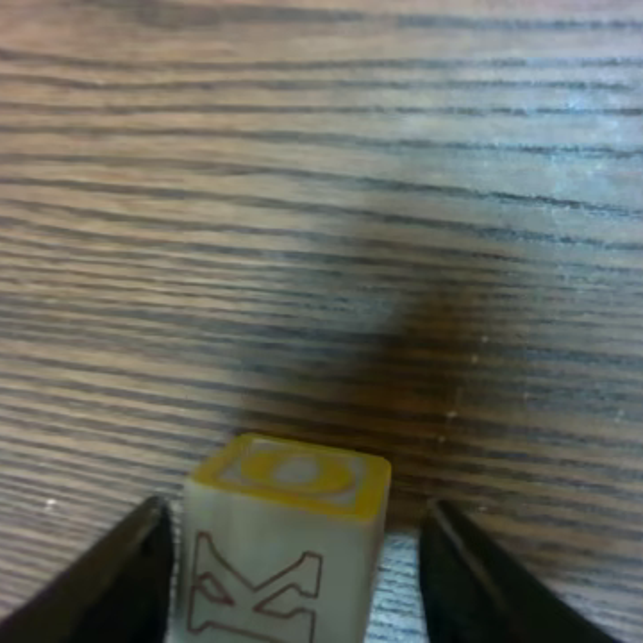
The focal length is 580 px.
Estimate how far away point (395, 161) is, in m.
0.106
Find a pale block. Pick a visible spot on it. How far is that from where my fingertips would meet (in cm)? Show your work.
Where the fingertips would meet: at (291, 532), depth: about 9.5 cm
Pale block: at (284, 499), depth: about 8.6 cm
Forward = object depth - fingertip depth = 8.6 - 9.5 = -0.9 cm
Right of the fingertips: about -0.1 cm
Down from the fingertips: about -0.8 cm
Total distance = sqrt(forward^2 + right^2 + down^2) = sqrt((-0.9)^2 + (-0.1)^2 + (-0.8)^2) = 1.2 cm
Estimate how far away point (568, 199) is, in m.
0.100
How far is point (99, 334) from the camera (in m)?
0.124
